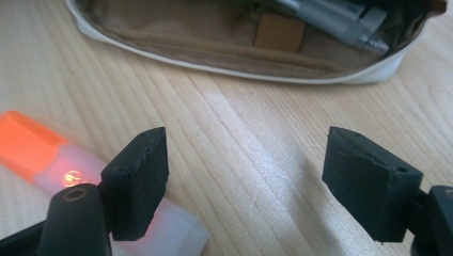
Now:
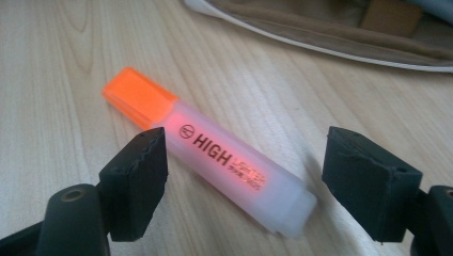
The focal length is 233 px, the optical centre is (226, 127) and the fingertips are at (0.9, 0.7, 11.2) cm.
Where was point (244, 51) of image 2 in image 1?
[144, 78]
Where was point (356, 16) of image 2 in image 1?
[251, 34]
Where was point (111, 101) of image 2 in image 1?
out of view
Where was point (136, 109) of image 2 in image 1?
[16, 162]
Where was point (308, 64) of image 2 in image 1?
[209, 86]
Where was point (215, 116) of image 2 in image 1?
[113, 153]
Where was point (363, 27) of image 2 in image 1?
[256, 44]
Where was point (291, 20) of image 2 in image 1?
[186, 43]
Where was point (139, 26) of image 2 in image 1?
[31, 59]
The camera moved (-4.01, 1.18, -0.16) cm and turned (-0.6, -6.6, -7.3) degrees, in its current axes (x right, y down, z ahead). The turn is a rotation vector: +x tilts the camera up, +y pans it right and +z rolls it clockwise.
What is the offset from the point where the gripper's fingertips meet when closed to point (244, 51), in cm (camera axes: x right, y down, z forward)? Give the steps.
Match in image 1: (144, 78)
Lens distortion: small
With the camera's turn undone = (144, 78) rotated by (0.6, 6.6, 7.3) degrees = (180, 69)
Disparity in x = 180 - 244 = -64 px
Pixels from centre = 180 - 226 = -46 px
Depth = (focal length * move right - pixels from centre * move ahead) / disparity = (233 * (-4.01) - (-46) * (-0.16)) / (-64) = (-934.33 - 7.36) / (-64) = -941.69 / (-64) = 14.7 cm
Right of the camera = (x - centre x) * depth / focal length = (244 - 226) * 14.7 / 233 = 1.1 cm
Down from the camera = (y - centre y) * depth / focal length = (51 - 127) * 14.7 / 233 = -4.8 cm
Offset = (right, down, depth) - fingertips = (1.1, -4.8, 14.7) - (0.9, 0.7, 11.2) = (0.2, -5.5, 3.5) cm
Between the fingers? no
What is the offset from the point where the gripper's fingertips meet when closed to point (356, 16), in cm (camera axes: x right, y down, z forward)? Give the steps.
Match in image 1: (251, 34)
Lens distortion: small
With the camera's turn undone = (251, 34) rotated by (0.6, 6.6, 7.3) degrees = (291, 35)
Disparity in x = 291 - 356 = -65 px
Pixels from centre = 291 - 226 = 65 px
Depth = (focal length * move right - pixels from centre * move ahead) / disparity = (233 * (-4.01) - 65 * (-0.16)) / (-65) = (-934.33 - (-10.4)) / (-65) = -923.93 / (-65) = 14.2 cm
Right of the camera ≈ 8.0 cm
Down from the camera ≈ -6.9 cm
Offset = (right, down, depth) - fingertips = (8.0, -6.9, 14.2) - (0.9, 0.7, 11.2) = (7.1, -7.6, 3.0) cm
Between the fingers? no
